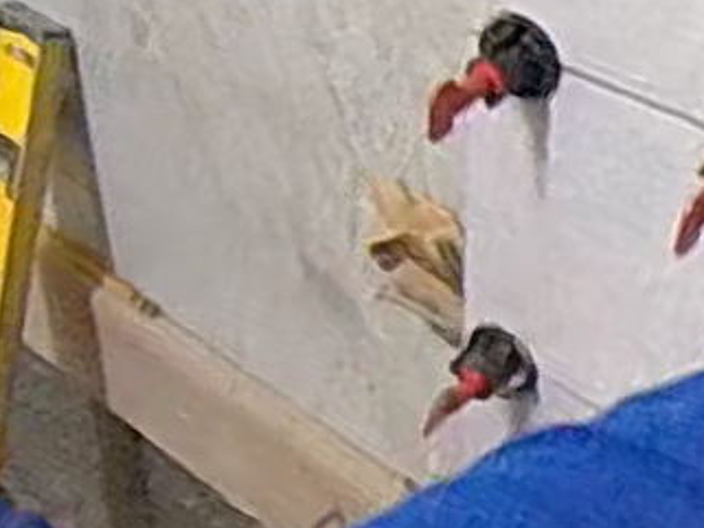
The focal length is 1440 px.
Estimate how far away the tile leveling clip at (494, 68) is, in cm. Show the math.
Edges: (426, 116), (562, 63)
Real size ≈ 4.9 cm
Size in the image = sqrt((562 - 426)^2 + (116 - 63)^2) = 146 px
Depth = focal length * real size / size in the image = 1440 * 4.9 / 146 = 48.3 cm
